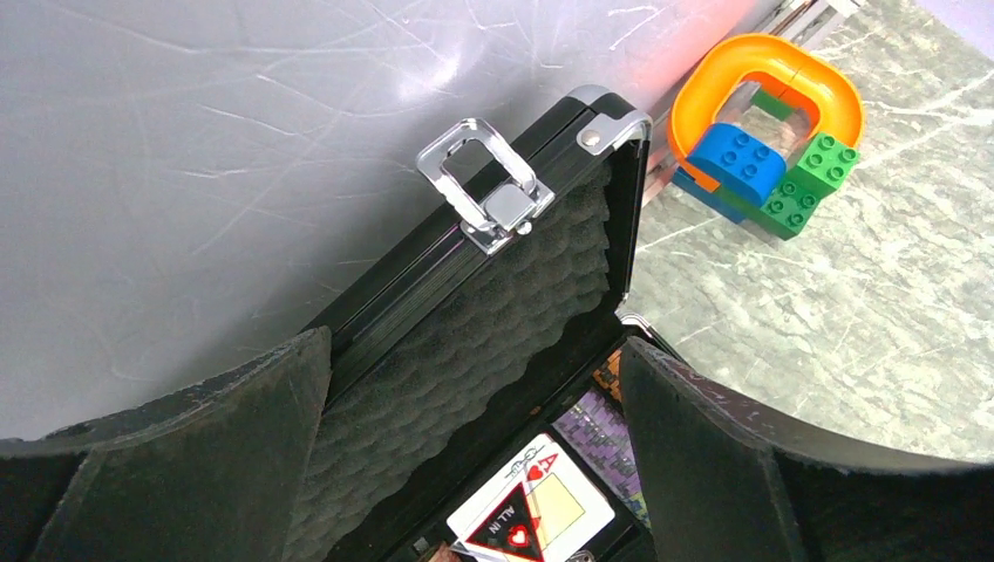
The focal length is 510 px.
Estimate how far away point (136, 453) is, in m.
0.068
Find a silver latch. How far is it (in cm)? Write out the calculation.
Location: (498, 217)
Opposite edges: (440, 135), (526, 233)
Apparent span = √((526 − 440)² + (233 − 135)²) = 130 px
True span ≈ 3.9 cm
Depth = focal length × true span / apparent span = 510 × 3.9 / 130 = 15.3 cm
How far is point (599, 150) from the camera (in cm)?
16.3
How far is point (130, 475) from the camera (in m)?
0.067
